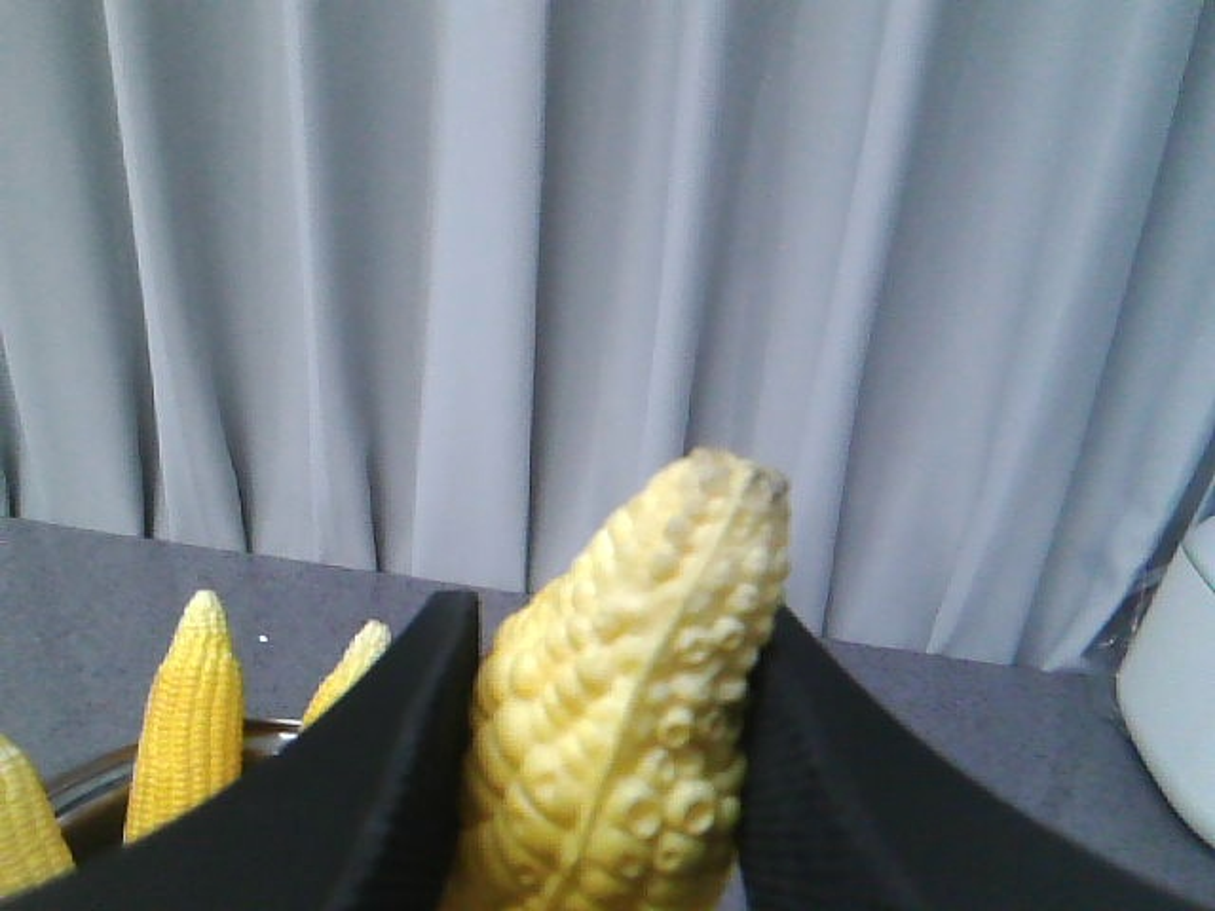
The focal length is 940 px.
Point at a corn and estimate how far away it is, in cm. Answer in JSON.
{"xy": [604, 767], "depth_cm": 10.2}
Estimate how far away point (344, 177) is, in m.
0.687
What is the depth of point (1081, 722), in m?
0.733
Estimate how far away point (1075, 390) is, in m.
0.677
